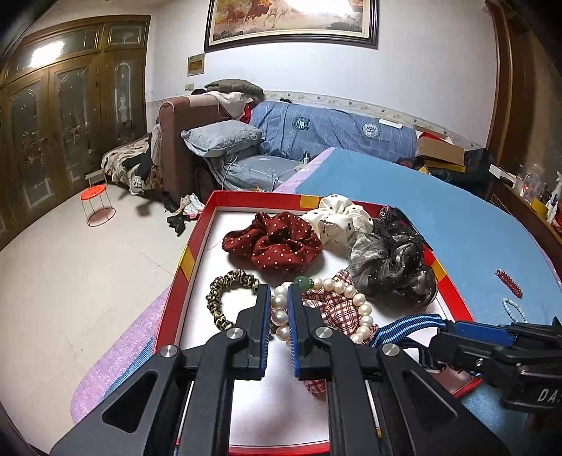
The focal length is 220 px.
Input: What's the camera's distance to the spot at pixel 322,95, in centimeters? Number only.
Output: 161.4
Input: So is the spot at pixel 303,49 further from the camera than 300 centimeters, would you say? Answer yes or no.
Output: No.
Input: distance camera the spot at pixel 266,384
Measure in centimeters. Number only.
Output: 11.2
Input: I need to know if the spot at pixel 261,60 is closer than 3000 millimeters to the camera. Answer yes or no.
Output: Yes.
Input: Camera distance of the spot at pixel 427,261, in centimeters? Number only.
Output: 20.2
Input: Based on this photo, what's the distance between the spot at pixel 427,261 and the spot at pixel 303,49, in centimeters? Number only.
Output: 208.2
